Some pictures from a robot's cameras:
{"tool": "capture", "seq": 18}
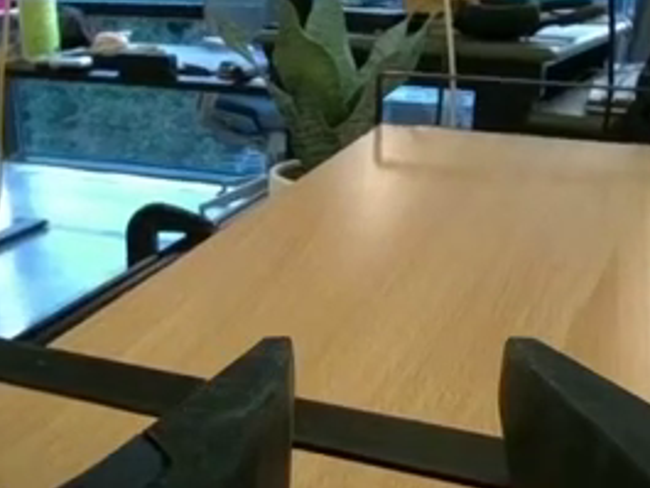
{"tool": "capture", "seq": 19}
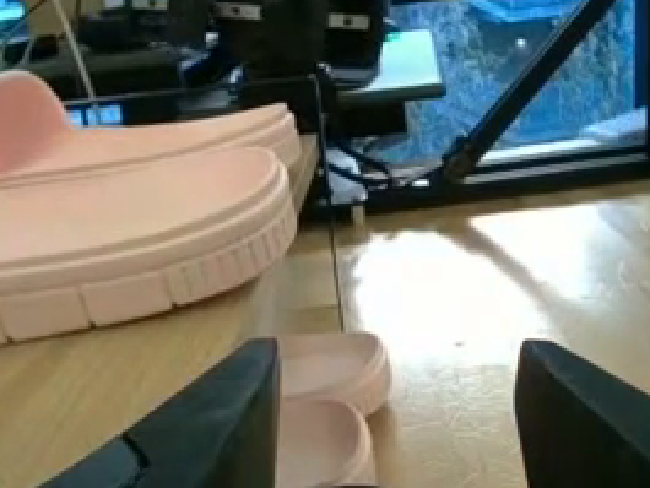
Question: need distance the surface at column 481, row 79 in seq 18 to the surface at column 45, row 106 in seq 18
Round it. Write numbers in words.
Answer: ten feet

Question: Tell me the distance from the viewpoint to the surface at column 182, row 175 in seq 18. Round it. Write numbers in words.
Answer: eleven feet

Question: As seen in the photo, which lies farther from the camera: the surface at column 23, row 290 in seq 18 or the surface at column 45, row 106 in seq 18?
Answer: the surface at column 45, row 106 in seq 18

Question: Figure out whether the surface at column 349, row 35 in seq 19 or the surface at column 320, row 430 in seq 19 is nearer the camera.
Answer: the surface at column 320, row 430 in seq 19

